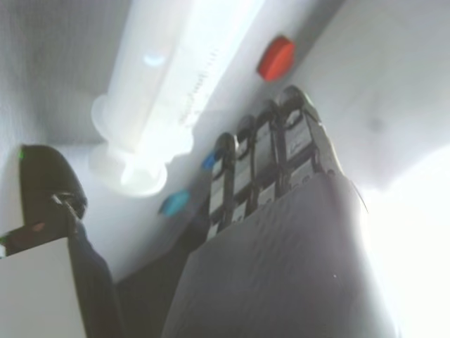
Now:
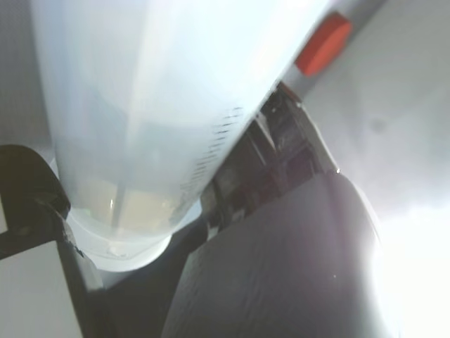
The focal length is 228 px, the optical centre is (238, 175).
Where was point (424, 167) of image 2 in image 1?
[364, 151]
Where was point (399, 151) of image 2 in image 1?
[345, 140]
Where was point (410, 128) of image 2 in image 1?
[351, 121]
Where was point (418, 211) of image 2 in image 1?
[366, 187]
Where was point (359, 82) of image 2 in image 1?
[311, 89]
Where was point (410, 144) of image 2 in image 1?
[352, 133]
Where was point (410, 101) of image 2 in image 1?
[348, 100]
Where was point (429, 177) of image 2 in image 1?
[370, 158]
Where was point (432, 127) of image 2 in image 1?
[366, 119]
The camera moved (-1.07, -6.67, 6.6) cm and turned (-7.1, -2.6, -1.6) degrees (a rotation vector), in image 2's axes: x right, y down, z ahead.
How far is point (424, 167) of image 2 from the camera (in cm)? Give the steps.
Same point in image 1: (364, 151)
Lens distortion: small
Corrected for the turn = (364, 151) rotated by (7.1, 2.6, 1.6) degrees = (382, 125)
Parallax in x = 382 - 424 = -42 px
Pixels from centre = 382 - 238 = 144 px
Depth = (focal length · move right - pixels from centre · move ahead) / parallax = (228 · (-1.07) - 144 · 6.6) / (-42) = (-243.96 - 950.4) / (-42) = -1194.36 / (-42) = 28.4 cm
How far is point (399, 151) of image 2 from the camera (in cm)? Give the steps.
Same point in image 1: (345, 140)
Lens distortion: small
Corrected for the turn = (345, 140) rotated by (7.1, 2.6, 1.6) degrees = (362, 113)
Parallax in y = 113 - 151 = -38 px
Pixels from centre = 113 - 175 = -62 px
Depth = (focal length · move down - pixels from centre · move ahead) / parallax = (228 · (-6.67) - (-62) · 6.6) / (-38) = (-1520.76 - (-409.2)) / (-38) = -1111.56 / (-38) = 29.3 cm
